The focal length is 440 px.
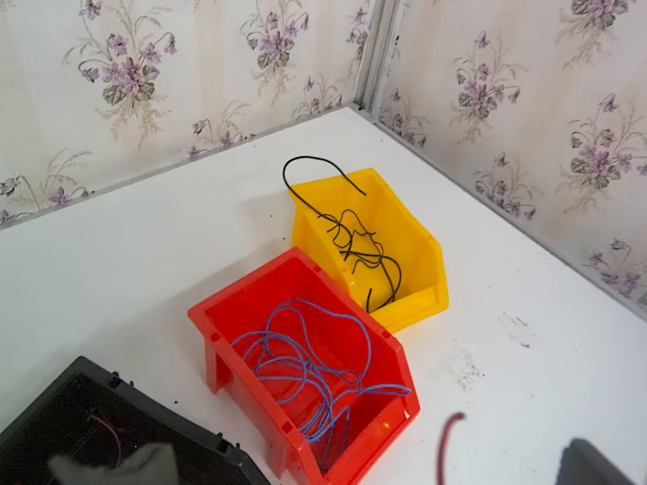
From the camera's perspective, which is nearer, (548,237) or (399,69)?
(548,237)

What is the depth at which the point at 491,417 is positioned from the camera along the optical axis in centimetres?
44.1

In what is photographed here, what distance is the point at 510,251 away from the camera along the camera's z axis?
1.996 feet

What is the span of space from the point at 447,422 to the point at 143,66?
50.8 centimetres

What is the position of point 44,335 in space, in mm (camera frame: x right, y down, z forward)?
(-250, 77, 436)

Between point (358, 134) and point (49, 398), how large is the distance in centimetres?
55.8

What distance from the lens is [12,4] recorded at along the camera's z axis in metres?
0.433

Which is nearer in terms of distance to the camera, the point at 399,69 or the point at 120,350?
the point at 120,350

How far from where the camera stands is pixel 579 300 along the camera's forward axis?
0.565m

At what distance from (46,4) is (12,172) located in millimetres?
174

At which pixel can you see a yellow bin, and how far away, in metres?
(419,260), 0.501 metres

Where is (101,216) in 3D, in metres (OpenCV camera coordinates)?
(-0.252, -0.030, 0.540)

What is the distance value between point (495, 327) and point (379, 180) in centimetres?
21.5

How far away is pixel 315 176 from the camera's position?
25.53 inches

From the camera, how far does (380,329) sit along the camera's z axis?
0.394 metres

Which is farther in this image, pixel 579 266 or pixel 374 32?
pixel 374 32

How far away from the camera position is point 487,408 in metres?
0.447

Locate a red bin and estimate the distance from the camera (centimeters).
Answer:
(354,472), 35.5 centimeters

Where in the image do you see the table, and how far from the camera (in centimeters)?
(87, 267), 49.2 centimeters

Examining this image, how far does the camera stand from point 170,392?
416 mm
